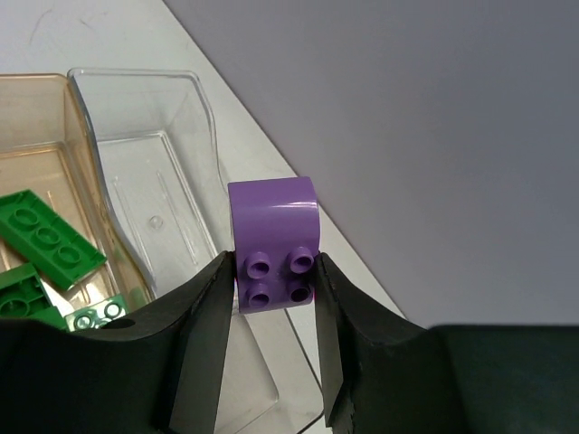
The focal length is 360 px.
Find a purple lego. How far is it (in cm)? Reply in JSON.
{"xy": [274, 212], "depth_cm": 12.8}
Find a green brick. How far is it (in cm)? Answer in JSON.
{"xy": [34, 231], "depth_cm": 20.1}
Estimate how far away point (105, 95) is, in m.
0.215
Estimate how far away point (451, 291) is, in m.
0.294
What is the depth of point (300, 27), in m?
0.256
